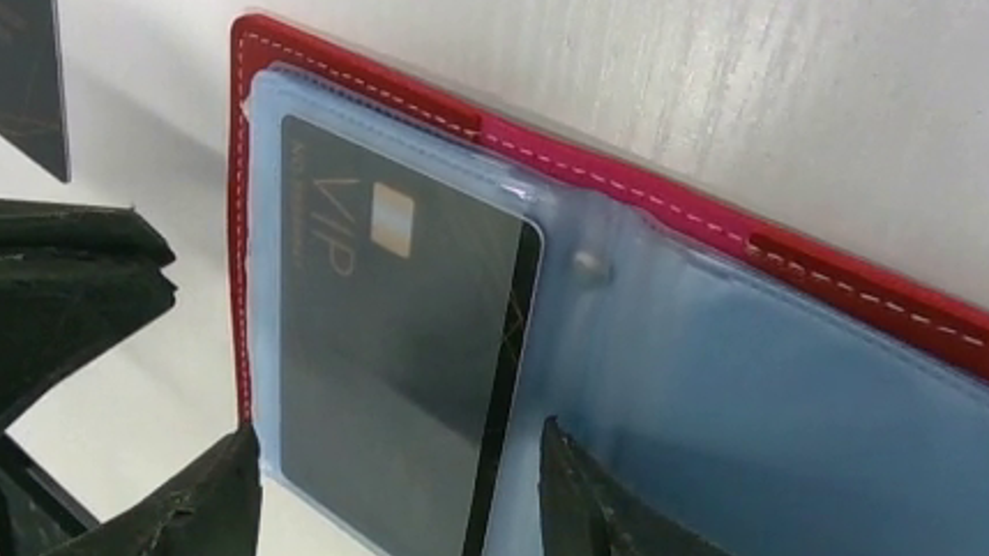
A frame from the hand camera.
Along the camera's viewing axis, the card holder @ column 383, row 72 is fourteen centimetres out.
